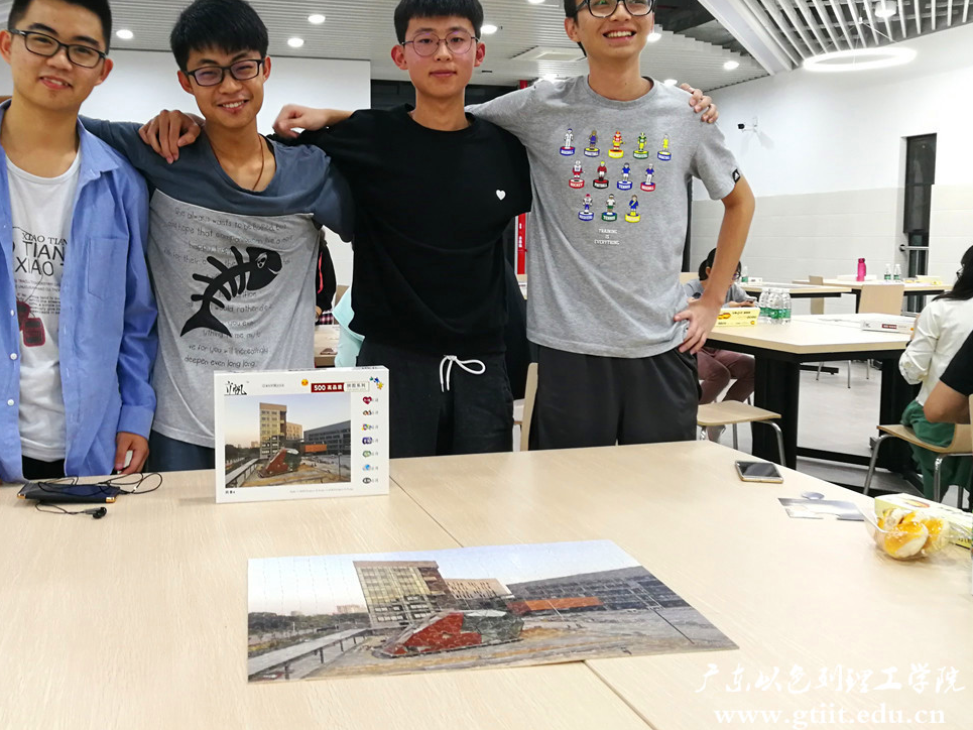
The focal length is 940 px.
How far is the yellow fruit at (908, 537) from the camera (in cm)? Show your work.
Edge pixels: (884, 537), (928, 537)
True size ≈ 6.2 cm
Apparent size = 928 − 884 = 44 px
Distance from the camera = focal length × true size / apparent size = 940 × 6.2 / 44 = 132.5 cm
